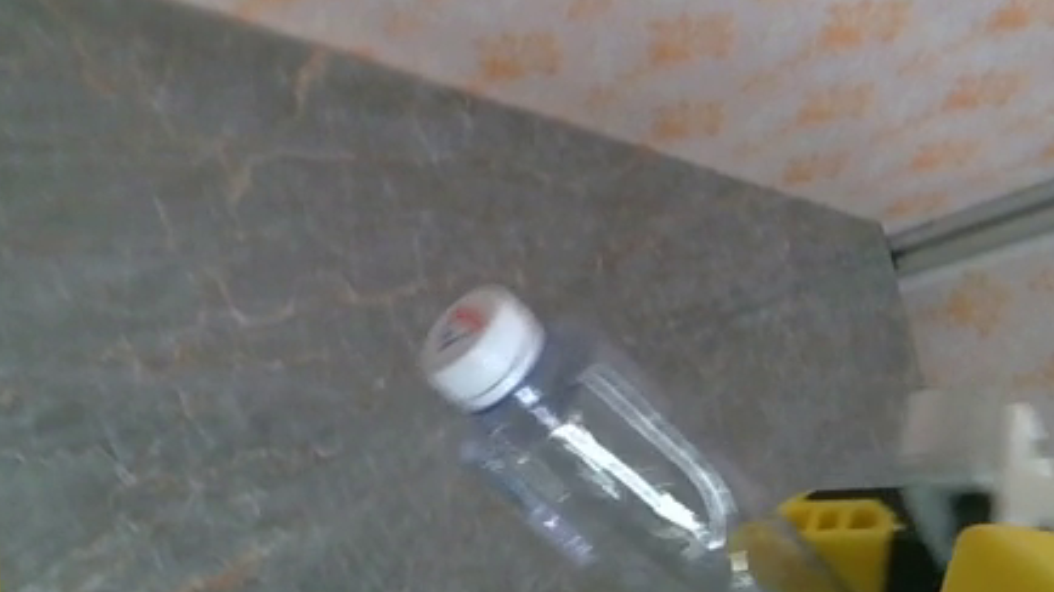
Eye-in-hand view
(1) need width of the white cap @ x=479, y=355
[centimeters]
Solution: 3.3cm.
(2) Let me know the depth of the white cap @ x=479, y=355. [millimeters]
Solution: 261mm.
